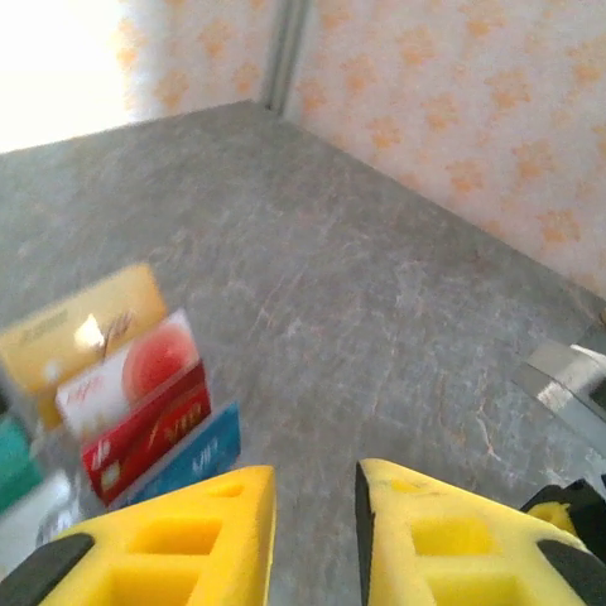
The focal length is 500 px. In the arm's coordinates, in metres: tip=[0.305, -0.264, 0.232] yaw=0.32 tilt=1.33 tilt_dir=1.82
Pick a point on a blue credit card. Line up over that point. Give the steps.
Blue credit card: at (207, 453)
Going straight down, the gripper lands: below the image
Gap right in the image ≈ -0.016 m
Gap up in the image ≈ 0.119 m
Image right, in the arm's axes = (cos(yaw), sin(yaw)) = (cos(0.32), sin(0.32)) = (0.949, 0.315)
Image up, in the arm's axes = (-sin(yaw), cos(yaw)) = (-0.315, 0.949)
Move = gap right × image right + gap up × image up = -0.016 × (0.949, 0.315) + 0.119 × (-0.315, 0.949) = (-0.053, 0.108) m
Target = tip + move = (0.305, -0.264) + (-0.053, 0.108) = (0.252, -0.156) m
Length of the move = √((-0.053)² + 0.108²) = 0.120 m
Lined up before the move (within 0.02 m)? 0.120 ≥ 0.02, so no
